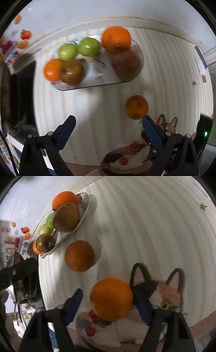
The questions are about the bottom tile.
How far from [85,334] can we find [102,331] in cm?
7.0

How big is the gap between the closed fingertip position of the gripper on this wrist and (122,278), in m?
0.03

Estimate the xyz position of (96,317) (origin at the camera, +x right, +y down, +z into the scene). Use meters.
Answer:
(-0.021, 0.092, 0.134)

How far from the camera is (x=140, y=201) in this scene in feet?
0.38

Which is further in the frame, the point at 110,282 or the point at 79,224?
the point at 79,224

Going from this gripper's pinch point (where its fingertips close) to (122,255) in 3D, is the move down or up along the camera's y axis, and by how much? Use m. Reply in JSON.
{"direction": "up", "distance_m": 0.057}

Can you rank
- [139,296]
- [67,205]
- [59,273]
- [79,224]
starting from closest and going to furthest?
[139,296], [67,205], [79,224], [59,273]

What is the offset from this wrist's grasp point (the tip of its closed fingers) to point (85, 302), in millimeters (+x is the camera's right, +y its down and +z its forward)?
(-51, 38, 38)

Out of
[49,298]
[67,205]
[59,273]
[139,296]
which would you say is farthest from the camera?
[49,298]

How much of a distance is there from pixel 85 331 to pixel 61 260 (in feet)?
0.65

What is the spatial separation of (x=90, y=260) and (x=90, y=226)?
9.0 cm

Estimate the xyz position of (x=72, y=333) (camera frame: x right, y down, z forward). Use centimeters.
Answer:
(-11.8, 21.9, 19.6)

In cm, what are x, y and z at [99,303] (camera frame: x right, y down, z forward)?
(-1.1, 4.6, 9.9)

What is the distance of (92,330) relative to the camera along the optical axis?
0.479ft

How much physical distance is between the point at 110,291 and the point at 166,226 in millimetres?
134

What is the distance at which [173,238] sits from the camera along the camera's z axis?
9.6cm

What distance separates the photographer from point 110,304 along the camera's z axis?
0.09 meters

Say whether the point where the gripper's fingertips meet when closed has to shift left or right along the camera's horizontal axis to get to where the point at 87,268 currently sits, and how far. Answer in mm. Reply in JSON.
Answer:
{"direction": "left", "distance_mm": 33}

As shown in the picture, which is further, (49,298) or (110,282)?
(49,298)

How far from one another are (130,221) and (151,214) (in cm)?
4.1

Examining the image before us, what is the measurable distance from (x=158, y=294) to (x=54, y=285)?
28.1 centimetres

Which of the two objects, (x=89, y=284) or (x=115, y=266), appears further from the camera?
(x=89, y=284)

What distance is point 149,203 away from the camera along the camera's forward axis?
0.358 feet

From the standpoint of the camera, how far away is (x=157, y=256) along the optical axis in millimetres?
109

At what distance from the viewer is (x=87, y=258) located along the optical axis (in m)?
0.12

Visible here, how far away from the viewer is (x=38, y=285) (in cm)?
30.6

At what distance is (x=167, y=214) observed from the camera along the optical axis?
0.10 metres
